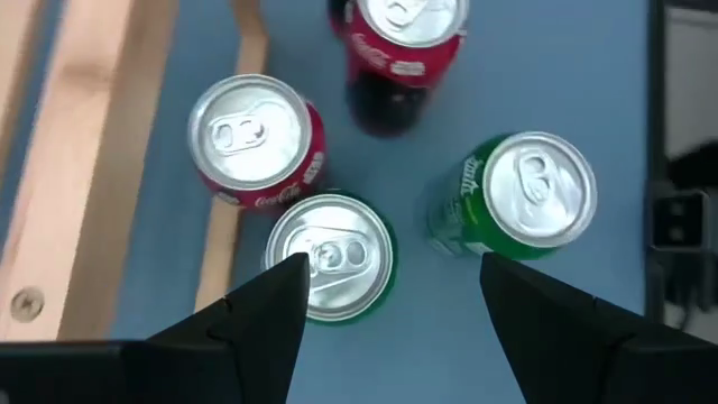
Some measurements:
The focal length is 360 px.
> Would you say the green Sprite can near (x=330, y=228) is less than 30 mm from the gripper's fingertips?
No.
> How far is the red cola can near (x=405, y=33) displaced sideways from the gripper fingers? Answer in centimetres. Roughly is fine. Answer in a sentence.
The TCP must translate sideways to align with the red cola can near (x=405, y=33), by 1 cm to the right.
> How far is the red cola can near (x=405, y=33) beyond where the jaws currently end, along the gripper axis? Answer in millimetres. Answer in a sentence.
The approach depth from the fingertips to the red cola can near (x=405, y=33) is about 99 mm.
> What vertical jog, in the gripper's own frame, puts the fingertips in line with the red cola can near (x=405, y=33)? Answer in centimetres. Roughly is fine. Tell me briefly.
The gripper should go 7 cm up.
